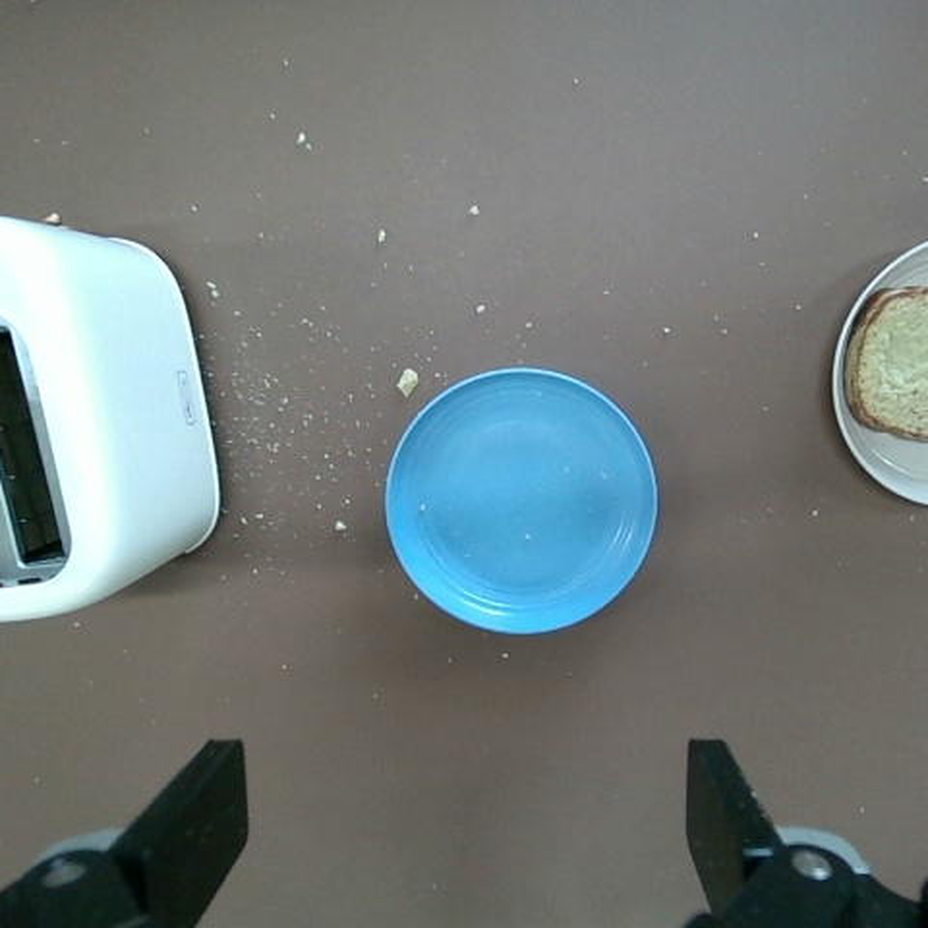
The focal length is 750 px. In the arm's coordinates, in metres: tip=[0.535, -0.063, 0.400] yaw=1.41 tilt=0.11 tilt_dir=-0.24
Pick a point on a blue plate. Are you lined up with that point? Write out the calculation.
Blue plate: pixel (521, 484)
Spot straight below the gripper: (507, 449)
Offset right in the picture ≈ 0.010 m
Offset up in the picture ≈ -0.028 m
Picture right, in the arm's axes = (cos(yaw), sin(yaw)) = (cos(1.41), sin(1.41)) = (0.160, 0.987)
Picture up, in the arm's axes = (-sin(yaw), cos(yaw)) = (-0.987, 0.160)
Move = offset right × picture right + offset up × picture up = 0.010 × (0.160, 0.987) + (-0.028) × (-0.987, 0.160) = (0.029, 0.005) m
Goal = tip + move = (0.535, -0.063) + (0.029, 0.005) = (0.564, -0.058) m
Distance to move = √(0.029² + 0.005²) = 0.029 m
Lined up (within 0.02 m)? 0.029 ≥ 0.02, so no
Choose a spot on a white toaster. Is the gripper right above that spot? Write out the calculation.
White toaster: pixel (57, 333)
Spot straight below the gripper: (507, 449)
Offset right in the picture ≈ -0.233 m
Offset up in the picture ≈ 0.091 m
Picture right, in the arm's axes = (cos(yaw), sin(yaw)) = (cos(1.41), sin(1.41)) = (0.160, 0.987)
Picture up, in the arm's axes = (-sin(yaw), cos(yaw)) = (-0.987, 0.160)
Move = offset right × picture right + offset up × picture up = -0.233 × (0.160, 0.987) + 0.091 × (-0.987, 0.160) = (-0.127, -0.215) m
Goal = tip + move = (0.535, -0.063) + (-0.127, -0.215) = (0.408, -0.278) m
Distance to move = √((-0.127)² + (-0.215)²) = 0.250 m
Lined up (within 0.02 m)? 0.250 ≥ 0.02, so no
